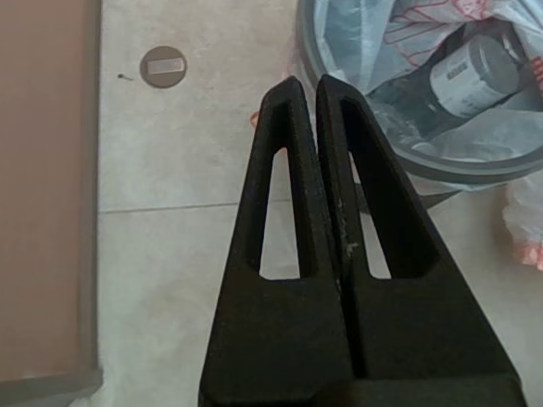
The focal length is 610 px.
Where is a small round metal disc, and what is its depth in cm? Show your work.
Position in the image: (164, 67)
Opposite edges: (139, 67), (186, 67)
Size in pixels = 186 - 139 = 47 px
Actual size: about 5.9 cm
Distance from the camera = focal length * actual size / size in pixels = 610 * 5.9 / 47 = 76.6 cm
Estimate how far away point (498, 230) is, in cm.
71.1
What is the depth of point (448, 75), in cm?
58.8
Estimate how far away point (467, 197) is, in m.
0.725
